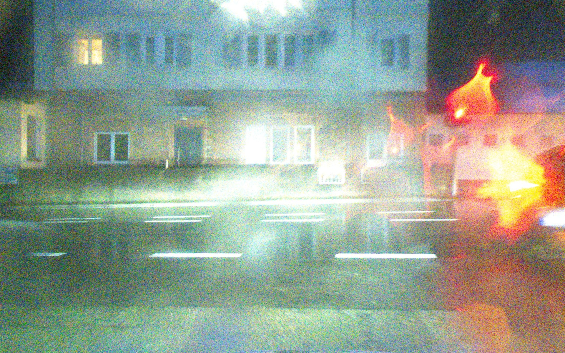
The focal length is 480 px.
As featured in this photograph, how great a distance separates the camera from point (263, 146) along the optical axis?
19606 mm

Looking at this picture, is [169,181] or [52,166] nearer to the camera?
[169,181]

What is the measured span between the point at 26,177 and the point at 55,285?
5217mm

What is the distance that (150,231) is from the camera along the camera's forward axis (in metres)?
19.8

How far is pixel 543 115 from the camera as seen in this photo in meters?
26.2

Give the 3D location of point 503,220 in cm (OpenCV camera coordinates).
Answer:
(288, 59, 633)

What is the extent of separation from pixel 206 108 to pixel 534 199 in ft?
44.8

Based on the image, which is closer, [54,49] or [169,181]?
[169,181]

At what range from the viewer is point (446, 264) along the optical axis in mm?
6620

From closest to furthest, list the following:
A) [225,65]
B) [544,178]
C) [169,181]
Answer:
1. [544,178]
2. [169,181]
3. [225,65]

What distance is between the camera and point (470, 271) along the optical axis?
6267mm

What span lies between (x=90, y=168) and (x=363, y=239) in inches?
428

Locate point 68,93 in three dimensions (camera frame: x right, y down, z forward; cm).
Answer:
(-908, -315, 1973)

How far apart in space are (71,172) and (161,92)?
486cm

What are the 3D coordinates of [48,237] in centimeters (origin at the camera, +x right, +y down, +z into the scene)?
(-999, 255, 1984)

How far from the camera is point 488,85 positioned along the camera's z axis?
2796 cm

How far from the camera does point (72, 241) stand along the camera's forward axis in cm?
1971

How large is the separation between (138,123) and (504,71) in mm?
22207

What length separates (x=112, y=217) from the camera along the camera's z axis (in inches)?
665

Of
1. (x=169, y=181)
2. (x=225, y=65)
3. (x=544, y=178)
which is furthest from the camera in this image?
(x=225, y=65)

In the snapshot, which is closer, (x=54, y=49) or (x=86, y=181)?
(x=86, y=181)

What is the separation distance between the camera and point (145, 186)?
55.5 feet

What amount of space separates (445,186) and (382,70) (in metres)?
5.07
